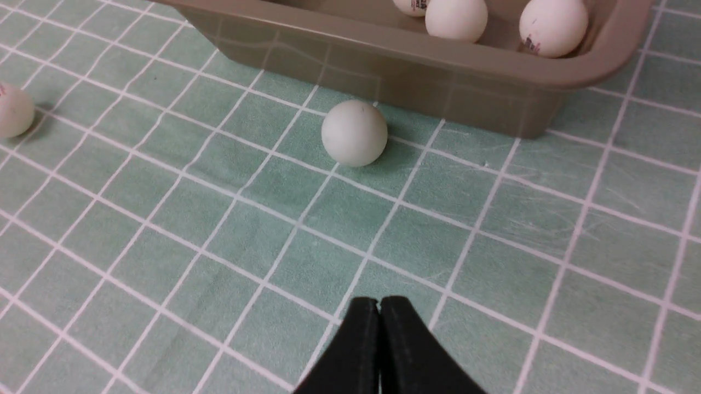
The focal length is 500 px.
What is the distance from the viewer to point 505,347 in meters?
0.24

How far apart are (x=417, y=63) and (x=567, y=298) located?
13.9 centimetres

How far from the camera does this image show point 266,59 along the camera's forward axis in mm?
347

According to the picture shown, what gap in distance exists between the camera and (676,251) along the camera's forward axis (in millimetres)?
252

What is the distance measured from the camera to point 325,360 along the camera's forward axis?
0.09 meters

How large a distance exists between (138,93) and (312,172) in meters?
0.17

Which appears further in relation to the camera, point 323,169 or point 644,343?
point 323,169

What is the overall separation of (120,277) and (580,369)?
0.26 meters

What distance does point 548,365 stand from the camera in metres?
0.24

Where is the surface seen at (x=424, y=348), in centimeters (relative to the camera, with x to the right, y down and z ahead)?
(1.1, 2.6, 9.0)

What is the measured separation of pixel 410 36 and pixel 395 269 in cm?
12.2

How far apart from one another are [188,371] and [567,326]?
19.7 centimetres

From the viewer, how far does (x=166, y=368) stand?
0.891 feet

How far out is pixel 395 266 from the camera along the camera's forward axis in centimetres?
27.6

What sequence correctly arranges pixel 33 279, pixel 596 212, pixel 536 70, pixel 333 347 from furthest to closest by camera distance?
1. pixel 33 279
2. pixel 596 212
3. pixel 536 70
4. pixel 333 347

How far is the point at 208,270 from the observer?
297 mm

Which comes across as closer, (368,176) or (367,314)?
(367,314)

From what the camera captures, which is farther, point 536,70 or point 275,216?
point 275,216

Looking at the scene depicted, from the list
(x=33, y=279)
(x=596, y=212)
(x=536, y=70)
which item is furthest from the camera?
(x=33, y=279)

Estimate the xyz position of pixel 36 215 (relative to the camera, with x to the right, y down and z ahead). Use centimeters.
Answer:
(-22.4, 0.6, 34.4)

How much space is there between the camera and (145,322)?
11.35 inches

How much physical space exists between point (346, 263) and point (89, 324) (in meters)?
0.16

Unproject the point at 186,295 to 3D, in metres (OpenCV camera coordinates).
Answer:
(-0.102, 0.053, 0.292)
